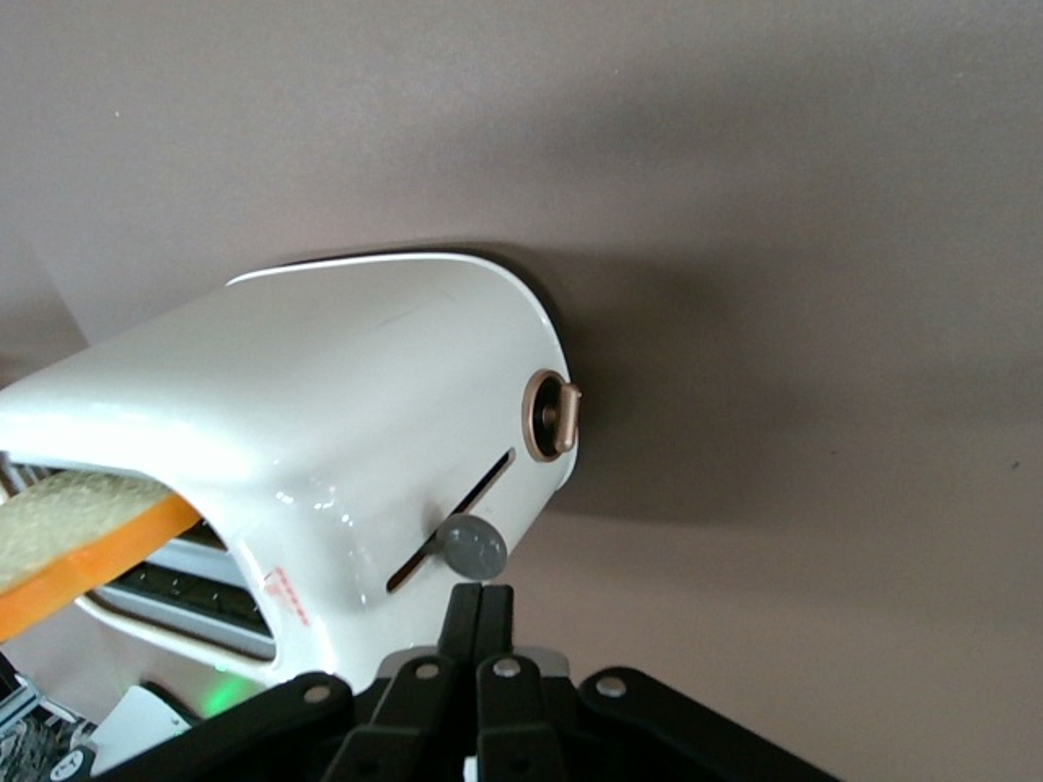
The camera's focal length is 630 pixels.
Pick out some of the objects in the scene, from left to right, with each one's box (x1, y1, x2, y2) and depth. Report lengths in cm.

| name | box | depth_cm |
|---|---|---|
| toy bread slice | [0, 471, 200, 642] | 20.2 |
| white toaster | [0, 253, 579, 691] | 18.6 |

